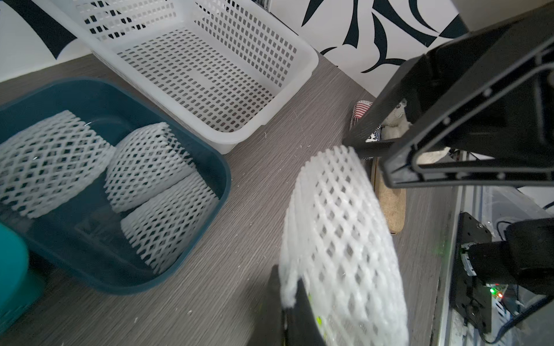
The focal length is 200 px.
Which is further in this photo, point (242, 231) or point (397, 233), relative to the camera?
point (397, 233)

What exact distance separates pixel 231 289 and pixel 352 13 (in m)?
0.64

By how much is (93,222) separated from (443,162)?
0.34 m

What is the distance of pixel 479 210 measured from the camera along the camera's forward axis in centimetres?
44.7

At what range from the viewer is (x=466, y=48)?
0.10 m

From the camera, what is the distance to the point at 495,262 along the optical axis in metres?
0.32

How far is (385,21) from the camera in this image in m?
0.47

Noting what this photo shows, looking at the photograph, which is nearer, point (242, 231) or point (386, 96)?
point (386, 96)

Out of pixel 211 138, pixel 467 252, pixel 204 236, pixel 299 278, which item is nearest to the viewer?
pixel 299 278

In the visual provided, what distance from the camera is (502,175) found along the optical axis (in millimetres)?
84

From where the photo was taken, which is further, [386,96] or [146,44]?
[146,44]

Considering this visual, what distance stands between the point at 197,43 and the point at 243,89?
140 millimetres

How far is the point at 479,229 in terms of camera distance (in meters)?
0.41

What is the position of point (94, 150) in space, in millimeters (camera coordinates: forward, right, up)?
(225, -206, 24)

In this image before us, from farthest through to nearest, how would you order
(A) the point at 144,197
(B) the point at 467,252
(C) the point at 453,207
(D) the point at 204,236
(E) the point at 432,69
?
(C) the point at 453,207
(B) the point at 467,252
(D) the point at 204,236
(A) the point at 144,197
(E) the point at 432,69

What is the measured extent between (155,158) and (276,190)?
17.8 centimetres

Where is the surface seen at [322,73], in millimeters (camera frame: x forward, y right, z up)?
(509, 123, 248)

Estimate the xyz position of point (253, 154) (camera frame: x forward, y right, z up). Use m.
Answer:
(0.346, -0.040, 0.032)

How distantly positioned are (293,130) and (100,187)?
31.3cm

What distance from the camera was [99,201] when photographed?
249mm

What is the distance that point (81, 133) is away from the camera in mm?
219

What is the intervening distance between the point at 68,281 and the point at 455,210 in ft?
2.14

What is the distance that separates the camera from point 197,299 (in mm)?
241
